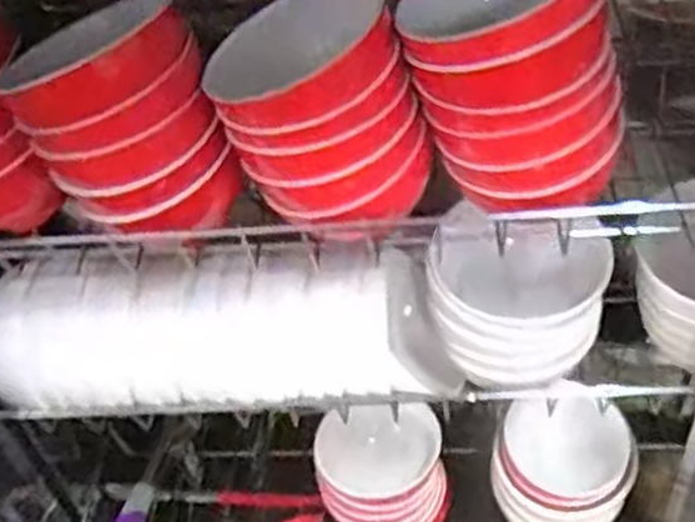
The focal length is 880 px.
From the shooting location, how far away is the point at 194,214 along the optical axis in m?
0.535

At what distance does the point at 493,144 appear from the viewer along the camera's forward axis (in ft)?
1.640

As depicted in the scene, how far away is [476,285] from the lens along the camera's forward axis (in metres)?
0.630

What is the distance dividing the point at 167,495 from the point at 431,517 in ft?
0.866

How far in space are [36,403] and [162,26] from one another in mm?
307

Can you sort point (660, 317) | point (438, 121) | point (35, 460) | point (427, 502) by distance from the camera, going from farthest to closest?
point (35, 460) → point (427, 502) → point (660, 317) → point (438, 121)

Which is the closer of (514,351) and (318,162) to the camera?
(318,162)

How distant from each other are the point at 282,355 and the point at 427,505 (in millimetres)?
271

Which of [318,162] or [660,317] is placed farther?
[660,317]

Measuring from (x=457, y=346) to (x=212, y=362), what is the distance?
170mm

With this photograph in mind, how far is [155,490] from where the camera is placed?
2.815 feet

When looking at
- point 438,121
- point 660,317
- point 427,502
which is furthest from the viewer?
point 427,502

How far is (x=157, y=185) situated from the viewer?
20.02 inches

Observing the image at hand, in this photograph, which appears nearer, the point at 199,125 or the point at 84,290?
the point at 199,125

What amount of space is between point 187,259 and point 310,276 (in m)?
0.090

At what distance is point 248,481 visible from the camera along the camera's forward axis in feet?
2.890

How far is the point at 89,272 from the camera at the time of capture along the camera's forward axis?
60.3 centimetres

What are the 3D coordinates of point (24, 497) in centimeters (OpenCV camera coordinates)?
(-31.2, 22.9, 86.2)

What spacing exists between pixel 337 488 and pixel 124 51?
45.7cm

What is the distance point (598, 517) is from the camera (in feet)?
2.540

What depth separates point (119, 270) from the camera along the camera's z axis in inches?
23.95

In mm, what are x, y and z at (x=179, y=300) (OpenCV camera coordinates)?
(-117, 27, 617)

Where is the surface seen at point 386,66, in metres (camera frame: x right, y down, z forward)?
(0.021, -0.103, 0.466)
